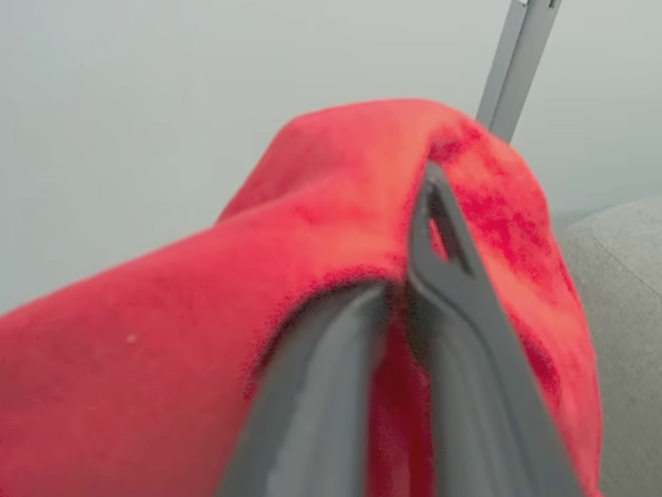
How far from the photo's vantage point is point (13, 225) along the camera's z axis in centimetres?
61.3

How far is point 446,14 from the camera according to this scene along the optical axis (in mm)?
663

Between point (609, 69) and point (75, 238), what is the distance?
2.312ft

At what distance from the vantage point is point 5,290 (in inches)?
25.76

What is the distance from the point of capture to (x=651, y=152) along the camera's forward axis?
3.224ft

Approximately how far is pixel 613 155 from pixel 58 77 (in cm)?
78.8

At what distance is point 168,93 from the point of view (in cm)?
59.3

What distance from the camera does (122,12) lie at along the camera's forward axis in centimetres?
52.9

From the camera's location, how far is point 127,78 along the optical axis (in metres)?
0.568

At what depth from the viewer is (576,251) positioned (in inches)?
22.67

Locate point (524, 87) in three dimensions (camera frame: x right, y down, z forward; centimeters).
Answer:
(25.2, -20.7, 78.1)

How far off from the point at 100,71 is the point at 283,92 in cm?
17.8

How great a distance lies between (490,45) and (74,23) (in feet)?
1.494

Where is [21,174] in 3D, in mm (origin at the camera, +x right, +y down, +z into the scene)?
(-278, -68, 585)

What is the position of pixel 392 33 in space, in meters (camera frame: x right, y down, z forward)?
(0.067, -0.231, 0.650)

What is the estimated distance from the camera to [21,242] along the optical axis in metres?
0.627

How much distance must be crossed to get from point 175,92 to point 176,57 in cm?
3.5
